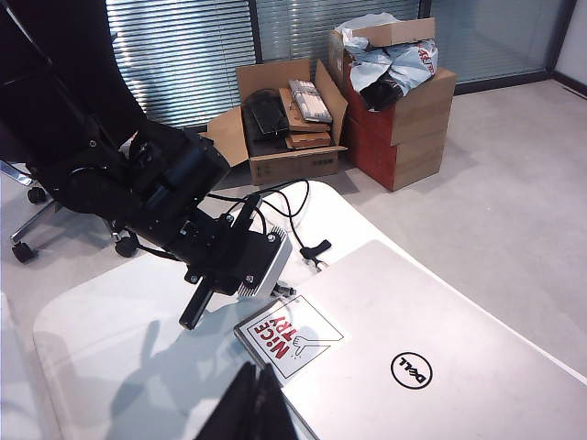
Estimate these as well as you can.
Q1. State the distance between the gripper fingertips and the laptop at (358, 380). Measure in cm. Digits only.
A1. 34.6

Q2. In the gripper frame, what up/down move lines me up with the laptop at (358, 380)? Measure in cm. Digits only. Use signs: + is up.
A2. -27.0

